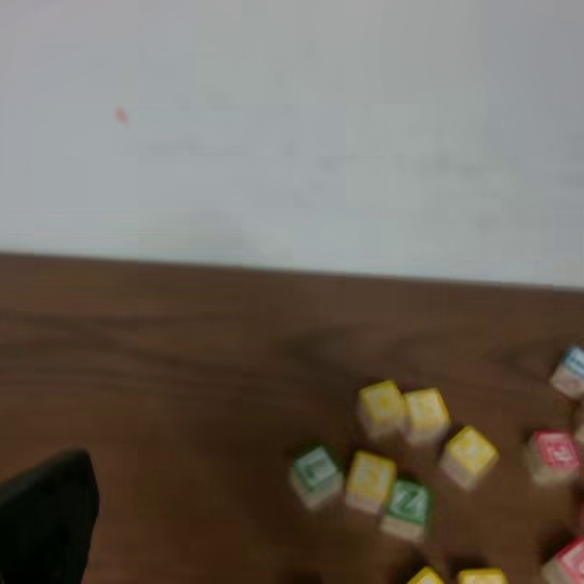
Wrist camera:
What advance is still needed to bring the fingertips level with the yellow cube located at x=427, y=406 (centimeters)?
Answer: Approximately 27.9 centimeters.
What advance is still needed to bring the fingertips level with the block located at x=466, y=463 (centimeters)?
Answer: Approximately 23.5 centimeters.
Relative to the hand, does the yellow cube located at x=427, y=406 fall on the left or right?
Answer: Right!
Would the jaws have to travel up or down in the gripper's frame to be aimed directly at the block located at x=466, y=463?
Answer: For pointing at the block located at x=466, y=463, the required vertical shift in the gripper frame is down.
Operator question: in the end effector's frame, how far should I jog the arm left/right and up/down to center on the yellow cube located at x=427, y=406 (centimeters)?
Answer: Go 6.4 centimeters to the right and 20.4 centimeters down.
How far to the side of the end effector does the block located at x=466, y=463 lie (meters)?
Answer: Should be 0.090 meters to the right.
